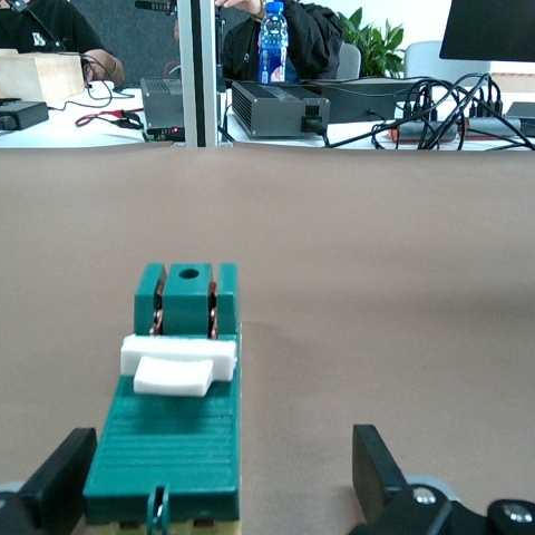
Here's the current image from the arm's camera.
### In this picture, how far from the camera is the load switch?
0.130 metres.

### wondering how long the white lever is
0.037 metres.

